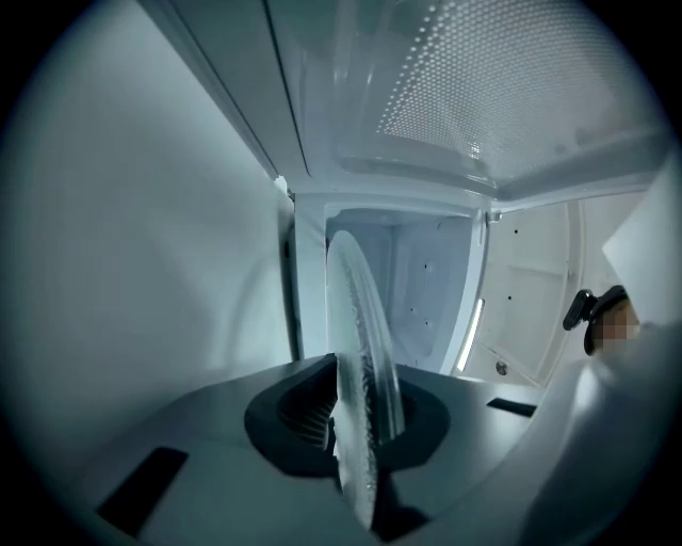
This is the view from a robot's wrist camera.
Q: Range to the point at x=352, y=187? A rough figure will do.
A: About 0.12 m from the camera.
Q: Range to the point at x=328, y=165? A rough figure will do.
A: About 0.09 m from the camera.
Q: Range to the point at x=308, y=162? A rough figure will do.
A: About 0.09 m from the camera.
Q: Range to the point at x=461, y=289? A rough figure will do.
A: About 0.18 m from the camera.
Q: Range to the point at x=415, y=172? A rough figure will do.
A: About 0.10 m from the camera.
